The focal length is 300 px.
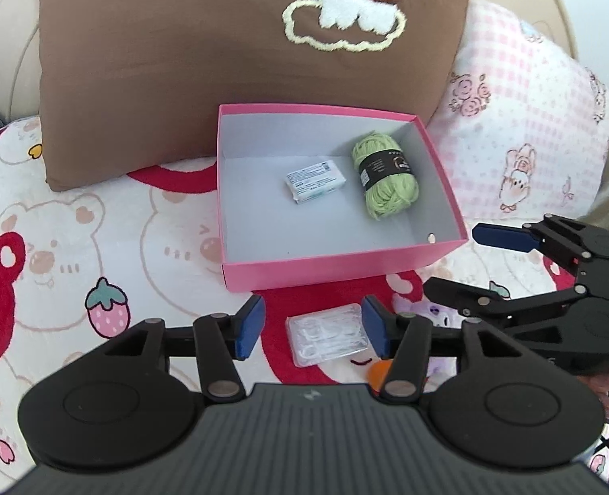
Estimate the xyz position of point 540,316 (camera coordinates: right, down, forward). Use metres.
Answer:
(0.126, 0.039, 0.121)

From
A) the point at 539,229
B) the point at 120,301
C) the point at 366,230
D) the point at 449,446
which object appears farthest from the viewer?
the point at 366,230

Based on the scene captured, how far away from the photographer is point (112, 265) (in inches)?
13.09

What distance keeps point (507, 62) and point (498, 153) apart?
16.3cm

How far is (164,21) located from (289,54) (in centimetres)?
16.4

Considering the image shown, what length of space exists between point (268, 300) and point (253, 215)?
4.60 inches

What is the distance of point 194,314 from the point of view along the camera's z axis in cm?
33.6

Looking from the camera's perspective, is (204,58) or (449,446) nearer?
(449,446)

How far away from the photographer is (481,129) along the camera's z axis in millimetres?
402

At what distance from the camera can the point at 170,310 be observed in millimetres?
331

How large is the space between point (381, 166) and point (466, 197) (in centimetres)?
17.8

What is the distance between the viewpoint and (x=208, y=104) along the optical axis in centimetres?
33.2

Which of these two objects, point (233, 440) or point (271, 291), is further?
point (271, 291)

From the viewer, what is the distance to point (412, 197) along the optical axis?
0.40 metres

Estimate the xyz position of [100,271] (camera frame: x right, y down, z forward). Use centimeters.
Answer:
(-26.4, 3.5, 32.4)

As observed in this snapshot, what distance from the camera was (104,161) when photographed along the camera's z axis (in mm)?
343

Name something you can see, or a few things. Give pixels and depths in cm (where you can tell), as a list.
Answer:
- pink box (340, 265): 31.6 cm
- white packet (315, 181): 41.4 cm
- clear case (328, 339)
- bear-print blanket (106, 232): 34.6 cm

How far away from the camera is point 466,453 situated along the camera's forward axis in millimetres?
40
